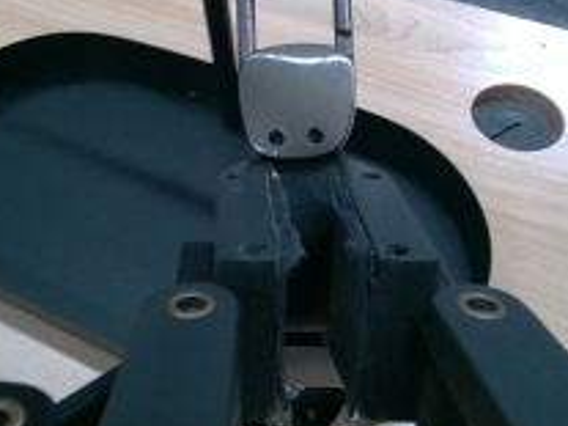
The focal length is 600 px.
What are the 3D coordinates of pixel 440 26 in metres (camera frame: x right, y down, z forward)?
(0.100, -0.120, 0.380)

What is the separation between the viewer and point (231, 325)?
0.07m

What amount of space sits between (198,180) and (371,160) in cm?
9.2

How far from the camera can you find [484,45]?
0.37 meters

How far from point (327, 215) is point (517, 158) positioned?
0.25 metres

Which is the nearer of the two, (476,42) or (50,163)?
(50,163)

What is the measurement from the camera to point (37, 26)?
387mm

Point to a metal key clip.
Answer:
(297, 53)

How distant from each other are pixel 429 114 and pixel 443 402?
0.932ft

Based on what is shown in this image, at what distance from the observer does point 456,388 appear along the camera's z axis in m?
0.07

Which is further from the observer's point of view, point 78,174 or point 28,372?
point 78,174

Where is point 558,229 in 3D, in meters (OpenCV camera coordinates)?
(0.133, 0.007, 0.299)

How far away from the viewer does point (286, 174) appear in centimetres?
11.8

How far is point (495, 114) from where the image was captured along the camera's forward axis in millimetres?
355

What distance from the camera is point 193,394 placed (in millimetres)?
58

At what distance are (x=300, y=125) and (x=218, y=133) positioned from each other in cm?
21.6

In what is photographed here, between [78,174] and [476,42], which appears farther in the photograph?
[476,42]

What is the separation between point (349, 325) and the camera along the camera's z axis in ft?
0.28
